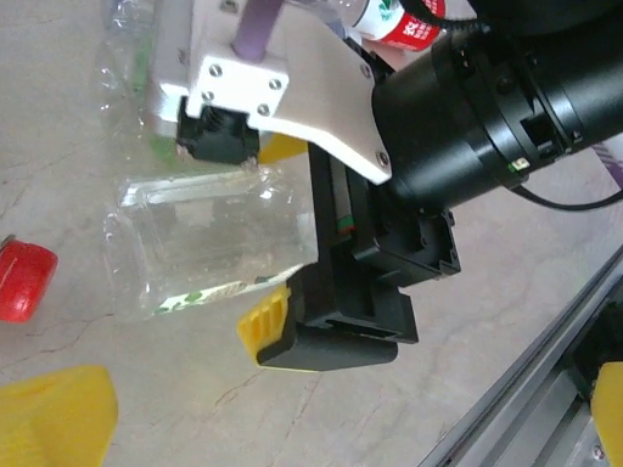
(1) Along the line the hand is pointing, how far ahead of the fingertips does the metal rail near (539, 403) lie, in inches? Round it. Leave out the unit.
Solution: 8
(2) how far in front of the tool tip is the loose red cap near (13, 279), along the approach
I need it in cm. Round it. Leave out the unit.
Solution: 8
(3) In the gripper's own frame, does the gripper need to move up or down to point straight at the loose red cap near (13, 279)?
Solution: down
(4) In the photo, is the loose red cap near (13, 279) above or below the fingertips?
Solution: above
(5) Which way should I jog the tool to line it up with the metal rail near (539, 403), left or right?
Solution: right
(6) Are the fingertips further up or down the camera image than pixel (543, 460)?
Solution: up
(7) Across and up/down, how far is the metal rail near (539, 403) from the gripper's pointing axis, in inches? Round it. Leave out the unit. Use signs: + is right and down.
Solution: (6, 9)
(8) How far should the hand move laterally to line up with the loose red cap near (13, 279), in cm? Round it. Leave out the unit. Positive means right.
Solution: -12
